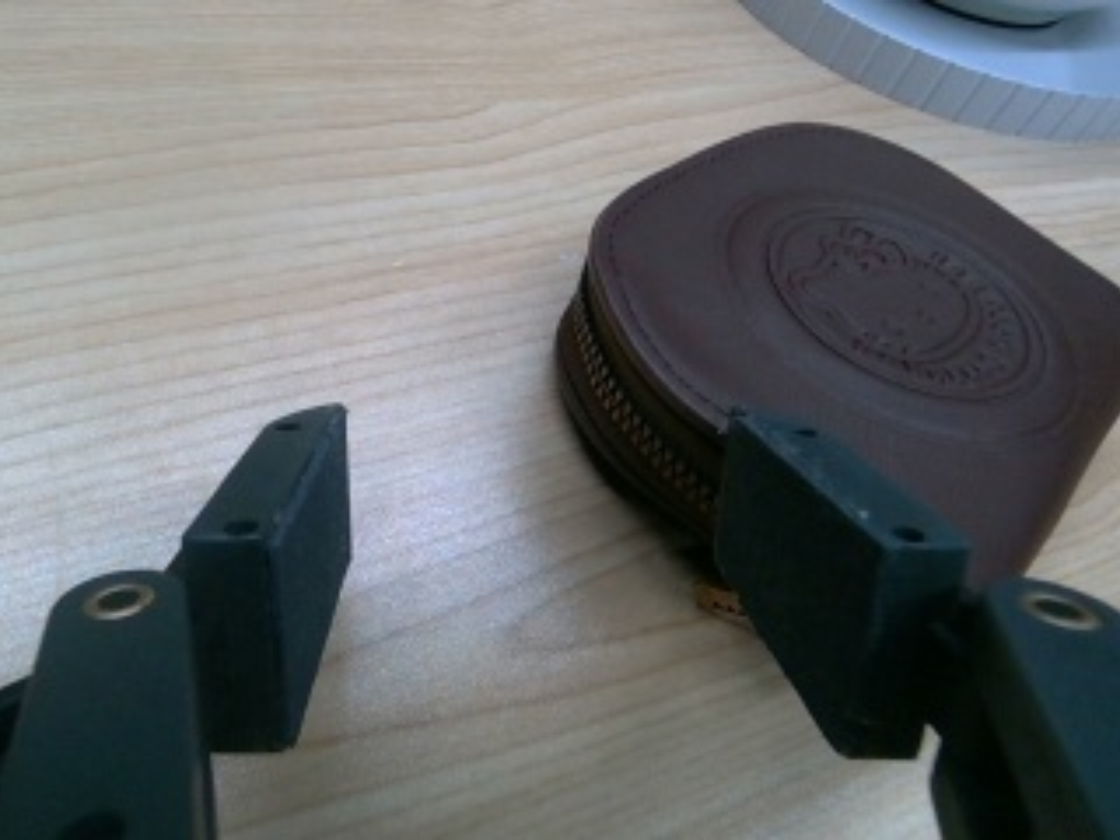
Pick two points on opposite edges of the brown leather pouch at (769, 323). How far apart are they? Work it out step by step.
Physical span ~ 8.5 cm
Edge pixels: (599, 220), (1066, 503)
Span in pixels = sqrt((1066 - 599)**2 + (503 - 220)**2) = 546 px
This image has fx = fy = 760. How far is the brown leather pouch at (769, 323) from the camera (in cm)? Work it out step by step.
Depth = focal length * physical span / span in pixels = 760 * 8.5 / 546 = 11.8 cm
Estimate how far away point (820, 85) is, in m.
0.23
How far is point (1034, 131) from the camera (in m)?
0.23
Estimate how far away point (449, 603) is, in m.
0.12
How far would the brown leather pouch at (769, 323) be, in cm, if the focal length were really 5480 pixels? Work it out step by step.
Depth = focal length * physical span / span in pixels = 5480 * 8.5 / 546 = 85.3 cm
